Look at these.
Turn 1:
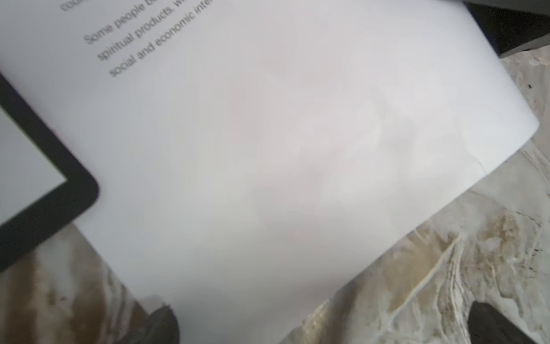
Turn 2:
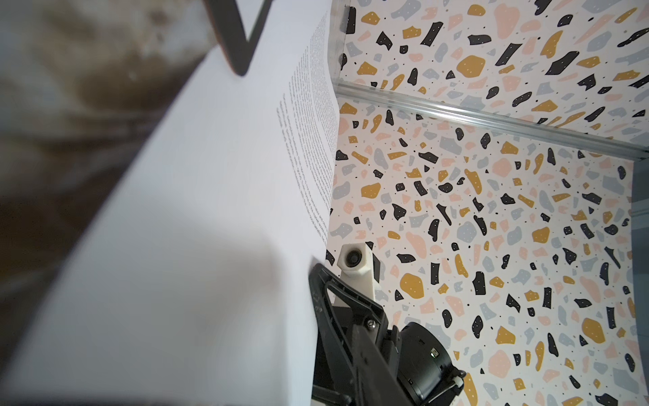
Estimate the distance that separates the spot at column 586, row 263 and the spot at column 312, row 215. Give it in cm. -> 89.6cm
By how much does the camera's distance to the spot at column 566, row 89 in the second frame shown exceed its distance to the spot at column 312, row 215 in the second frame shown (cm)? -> 39.7cm
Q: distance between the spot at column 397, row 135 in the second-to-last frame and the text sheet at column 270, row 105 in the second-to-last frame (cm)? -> 4.5cm
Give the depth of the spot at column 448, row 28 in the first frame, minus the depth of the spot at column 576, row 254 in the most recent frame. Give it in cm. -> -54.3cm
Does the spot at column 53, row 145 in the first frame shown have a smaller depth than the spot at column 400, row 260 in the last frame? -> yes
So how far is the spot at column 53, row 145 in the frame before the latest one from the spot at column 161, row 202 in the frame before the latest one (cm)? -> 3.4cm
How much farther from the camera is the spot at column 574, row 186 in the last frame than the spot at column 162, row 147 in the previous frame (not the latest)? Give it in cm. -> 56.5cm
